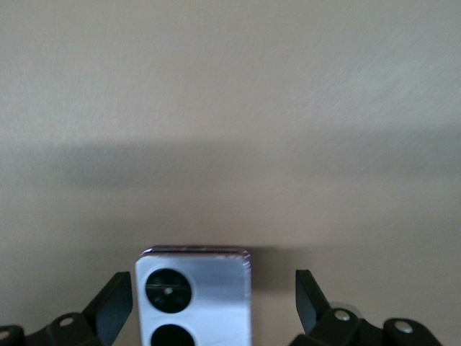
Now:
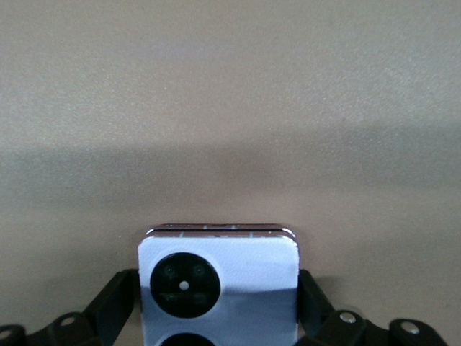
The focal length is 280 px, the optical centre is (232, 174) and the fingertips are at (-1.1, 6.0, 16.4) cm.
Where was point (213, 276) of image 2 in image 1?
[188, 284]
